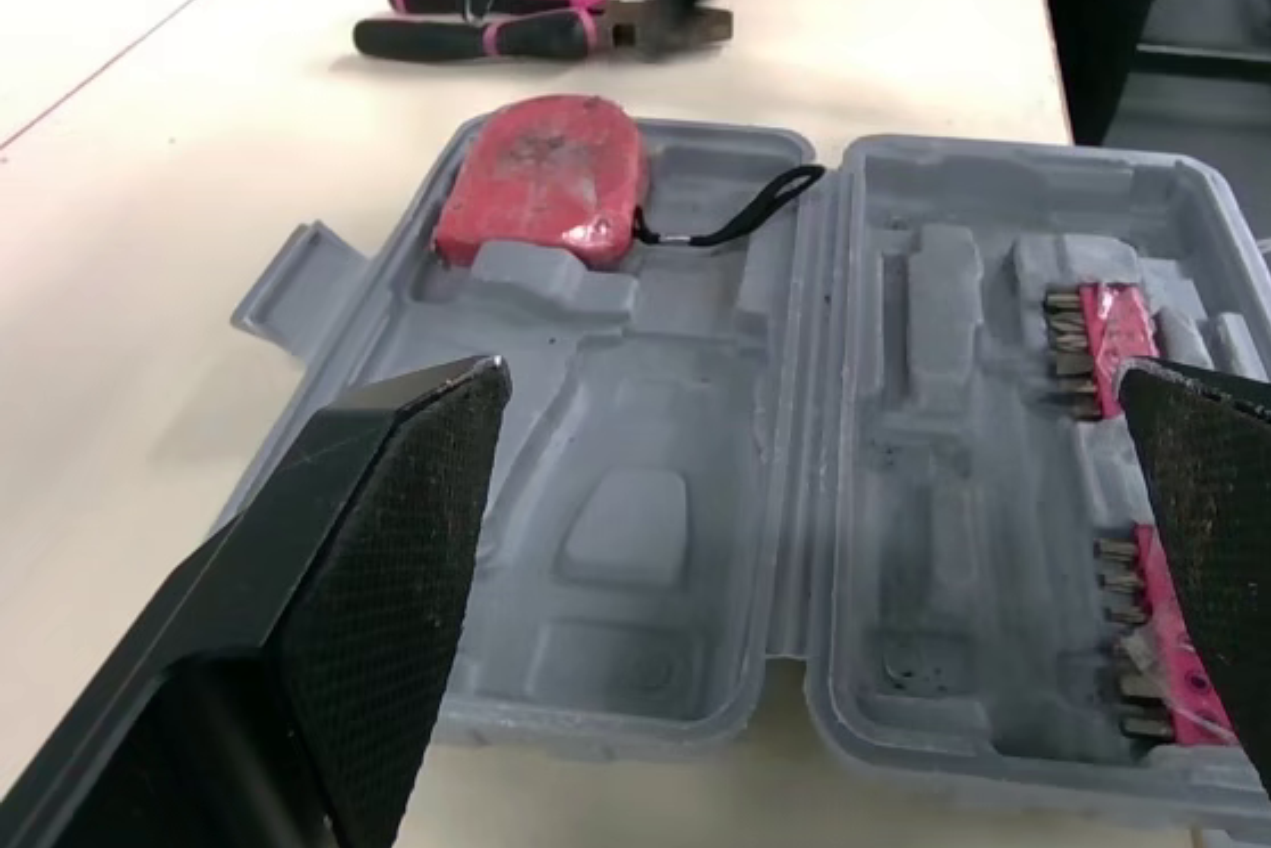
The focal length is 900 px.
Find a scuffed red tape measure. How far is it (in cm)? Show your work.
Position in the image: (536, 183)
Opposite edges: (457, 179), (648, 182)
Size in pixels = sqrt((648 - 457)**2 + (182 - 179)**2) = 191 px
Physical size ~ 5.9 cm
Distance from the camera = focal length * physical size / size in pixels = 900 * 5.9 / 191 = 27.8 cm
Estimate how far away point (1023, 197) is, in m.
0.284
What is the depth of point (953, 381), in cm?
23.1
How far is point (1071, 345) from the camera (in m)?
0.240
